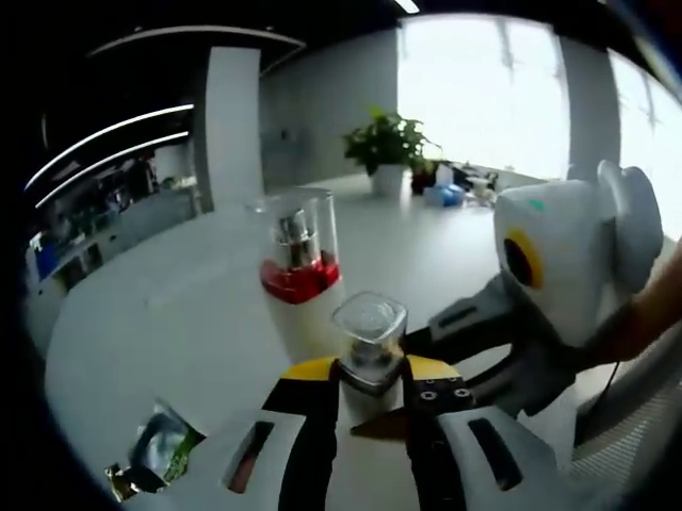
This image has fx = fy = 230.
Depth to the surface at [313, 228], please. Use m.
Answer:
approx. 0.107 metres
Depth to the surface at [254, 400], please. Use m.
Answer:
approx. 0.160 metres
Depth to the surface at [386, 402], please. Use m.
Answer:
approx. 0.103 metres
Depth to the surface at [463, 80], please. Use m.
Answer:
approx. 1.478 metres
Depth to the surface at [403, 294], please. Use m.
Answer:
approx. 0.307 metres
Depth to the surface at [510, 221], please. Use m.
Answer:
approx. 0.075 metres
